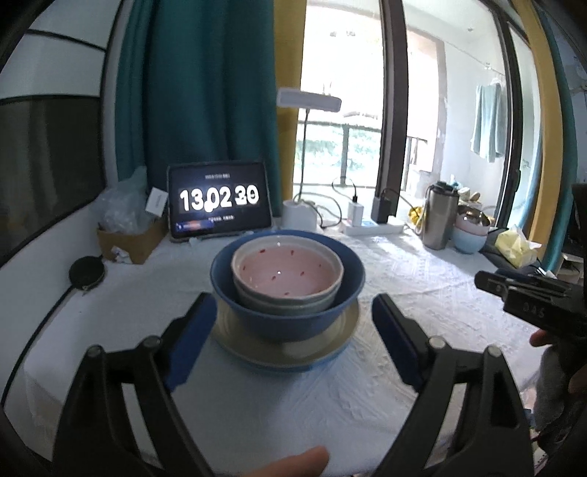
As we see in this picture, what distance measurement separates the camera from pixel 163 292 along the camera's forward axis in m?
0.31

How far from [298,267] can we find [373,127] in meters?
2.13

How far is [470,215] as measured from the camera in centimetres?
47.5

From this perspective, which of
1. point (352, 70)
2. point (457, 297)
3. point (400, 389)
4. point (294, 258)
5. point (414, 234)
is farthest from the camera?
point (352, 70)

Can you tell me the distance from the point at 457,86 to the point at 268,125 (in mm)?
2578

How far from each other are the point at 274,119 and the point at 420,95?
85.12 inches

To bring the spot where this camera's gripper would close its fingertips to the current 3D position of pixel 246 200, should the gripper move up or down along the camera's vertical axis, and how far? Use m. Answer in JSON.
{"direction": "up", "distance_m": 0.121}

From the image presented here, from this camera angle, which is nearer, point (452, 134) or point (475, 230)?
point (475, 230)

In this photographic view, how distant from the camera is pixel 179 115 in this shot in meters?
0.44

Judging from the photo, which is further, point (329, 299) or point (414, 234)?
point (414, 234)

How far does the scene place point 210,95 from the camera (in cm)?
44.5

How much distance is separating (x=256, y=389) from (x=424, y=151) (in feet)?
8.55

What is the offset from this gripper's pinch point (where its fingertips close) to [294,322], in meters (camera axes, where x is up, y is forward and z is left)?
(-0.035, 0.044, -0.002)

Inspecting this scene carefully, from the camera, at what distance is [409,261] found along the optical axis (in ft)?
1.47

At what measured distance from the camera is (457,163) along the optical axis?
196.8 cm

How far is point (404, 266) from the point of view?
42.9 cm

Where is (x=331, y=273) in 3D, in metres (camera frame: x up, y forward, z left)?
(-0.041, 0.252, -0.046)

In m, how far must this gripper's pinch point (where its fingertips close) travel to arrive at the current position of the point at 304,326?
0.07

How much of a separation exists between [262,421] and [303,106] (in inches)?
21.24

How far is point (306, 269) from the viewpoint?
28.5 cm

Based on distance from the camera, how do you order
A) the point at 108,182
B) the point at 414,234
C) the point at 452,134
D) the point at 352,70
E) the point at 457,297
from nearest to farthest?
the point at 457,297 < the point at 108,182 < the point at 414,234 < the point at 352,70 < the point at 452,134

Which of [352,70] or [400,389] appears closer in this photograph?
[400,389]

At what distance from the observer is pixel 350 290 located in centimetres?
21.8

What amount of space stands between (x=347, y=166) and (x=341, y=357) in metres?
2.09

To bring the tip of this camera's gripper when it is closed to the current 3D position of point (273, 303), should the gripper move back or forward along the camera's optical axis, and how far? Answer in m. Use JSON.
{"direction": "forward", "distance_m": 0.062}

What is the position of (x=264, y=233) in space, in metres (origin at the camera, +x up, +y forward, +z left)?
(0.004, 0.291, 0.035)

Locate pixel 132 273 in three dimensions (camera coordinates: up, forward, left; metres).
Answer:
(-0.069, 0.343, 0.301)
